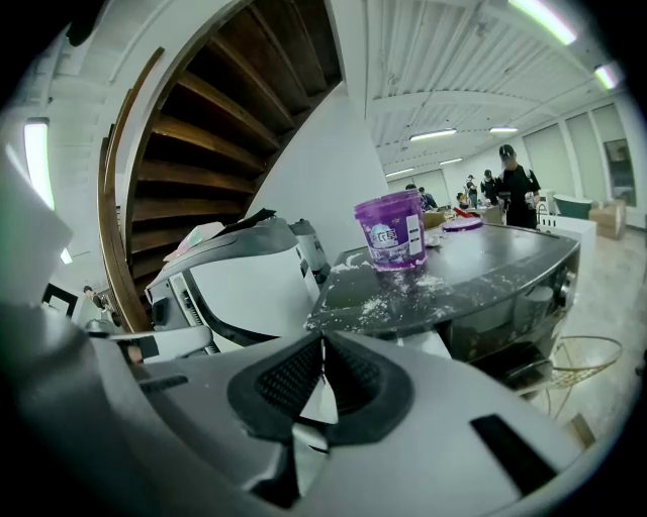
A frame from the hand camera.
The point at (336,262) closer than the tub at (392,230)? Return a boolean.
False
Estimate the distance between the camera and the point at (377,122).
216 cm
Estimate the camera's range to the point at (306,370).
9 cm
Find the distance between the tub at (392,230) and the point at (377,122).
314 cm
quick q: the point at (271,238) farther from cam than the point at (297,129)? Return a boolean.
False
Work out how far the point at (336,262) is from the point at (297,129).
156 cm
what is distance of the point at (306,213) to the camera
155 cm
